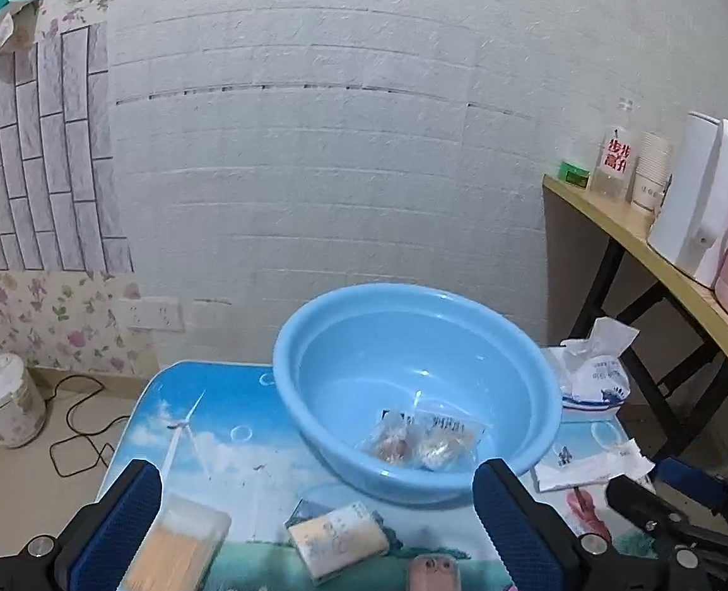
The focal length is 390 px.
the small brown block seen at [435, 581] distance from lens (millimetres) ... 213
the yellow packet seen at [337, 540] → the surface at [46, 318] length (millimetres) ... 1070
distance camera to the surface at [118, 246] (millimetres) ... 755
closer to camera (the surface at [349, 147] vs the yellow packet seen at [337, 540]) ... yellow packet seen at [337, 540]
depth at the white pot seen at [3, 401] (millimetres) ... 662
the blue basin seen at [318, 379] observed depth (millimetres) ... 368
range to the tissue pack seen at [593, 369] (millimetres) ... 410
